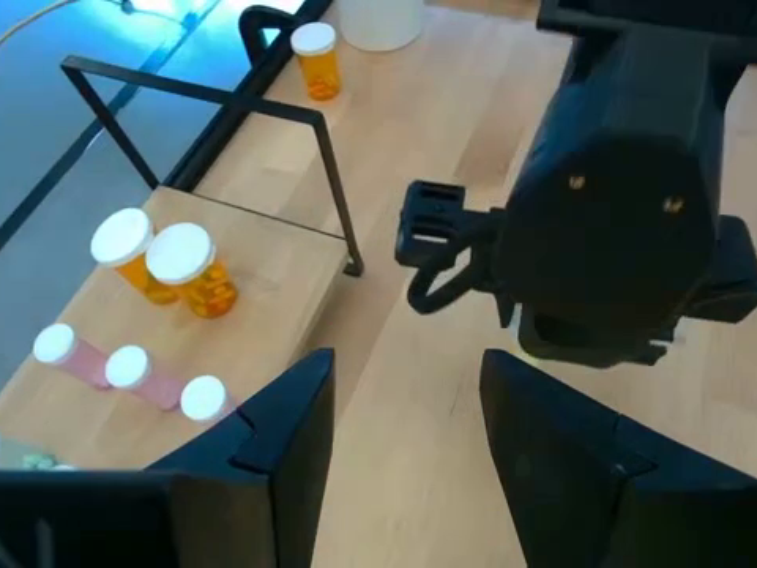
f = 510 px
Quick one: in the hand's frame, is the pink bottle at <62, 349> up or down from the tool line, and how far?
down by 91 mm

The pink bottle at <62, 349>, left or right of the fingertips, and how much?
left by 202 mm

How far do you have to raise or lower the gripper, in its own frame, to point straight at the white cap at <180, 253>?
down by 39 mm

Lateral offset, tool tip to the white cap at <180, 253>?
left by 134 mm

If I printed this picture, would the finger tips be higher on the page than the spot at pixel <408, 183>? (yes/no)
no

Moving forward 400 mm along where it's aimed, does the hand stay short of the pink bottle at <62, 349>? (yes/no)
no

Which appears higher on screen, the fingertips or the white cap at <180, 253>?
the white cap at <180, 253>

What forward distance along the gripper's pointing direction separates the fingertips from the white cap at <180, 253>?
234 mm

